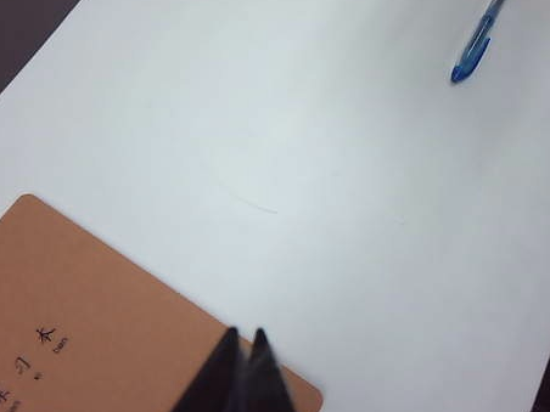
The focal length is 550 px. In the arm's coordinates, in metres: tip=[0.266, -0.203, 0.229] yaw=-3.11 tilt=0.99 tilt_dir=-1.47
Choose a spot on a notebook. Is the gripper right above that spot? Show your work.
Notebook: pixel (82, 316)
Where the gripper would land: (323, 399)
Offset right in the image ≈ -0.158 m
Offset up in the image ≈ 0.046 m
Image right, in the arm's axes = (cos(yaw), sin(yaw)) = (cos(-3.11), sin(-3.11)) = (-1.000, -0.032)
Image up, in the arm's axes = (-sin(yaw), cos(yaw)) = (0.032, -1.000)
Move = offset right × image right + offset up × image up = -0.158 × (-1.000, -0.032) + 0.046 × (0.032, -1.000) = (0.159, -0.041) m
Goal = tip + move = (0.266, -0.203) + (0.159, -0.041) = (0.425, -0.244) m
Distance to move = √(0.159² + (-0.041)²) = 0.164 m
Lined up (within 0.02 m)? 0.164 ≥ 0.02, so no
